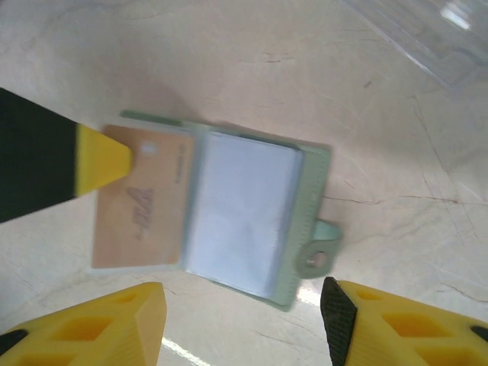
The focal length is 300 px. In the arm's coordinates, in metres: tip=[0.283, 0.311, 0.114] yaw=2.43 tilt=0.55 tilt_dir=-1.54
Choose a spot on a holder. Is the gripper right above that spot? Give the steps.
Holder: at (252, 221)
Going straight down, the gripper lands at: (303, 233)
Offset right in the image ≈ -0.032 m
Offset up in the image ≈ 0.005 m
Image right, in the arm's axes = (cos(yaw), sin(yaw)) = (cos(2.43), sin(2.43)) = (-0.757, 0.653)
Image up, in the arm's axes = (-sin(yaw), cos(yaw)) = (-0.653, -0.757)
Move = offset right * image right + offset up * image up = -0.032 * (-0.757, 0.653) + 0.005 * (-0.653, -0.757) = (0.021, -0.025) m
Goal = tip + move = (0.283, 0.311) + (0.021, -0.025) = (0.304, 0.286) m
Length of the move = sqrt(0.021^2 + (-0.025)^2) = 0.033 m
Lined up (within 0.02 m)? 0.033 >= 0.02, so no
